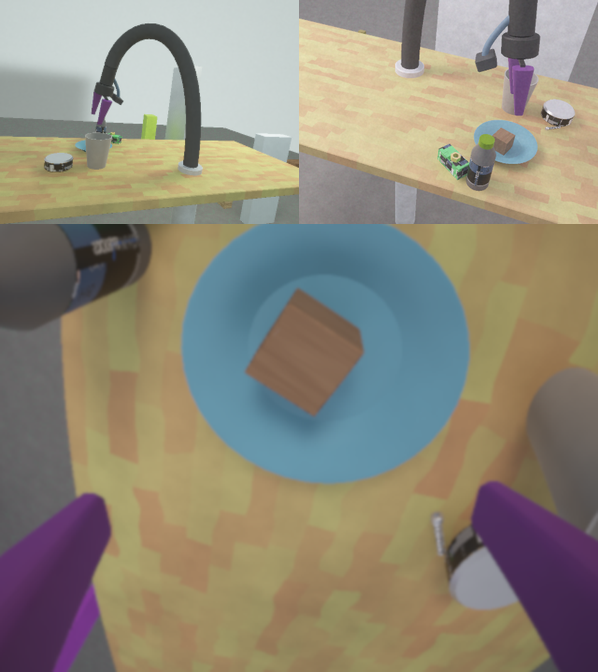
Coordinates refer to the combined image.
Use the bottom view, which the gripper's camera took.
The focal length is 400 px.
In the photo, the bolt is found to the right of the gripper.
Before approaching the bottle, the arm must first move 9.3cm to the left and 6.8cm up.
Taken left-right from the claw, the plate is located 4.7cm to the right.
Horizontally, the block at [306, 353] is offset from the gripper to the right.
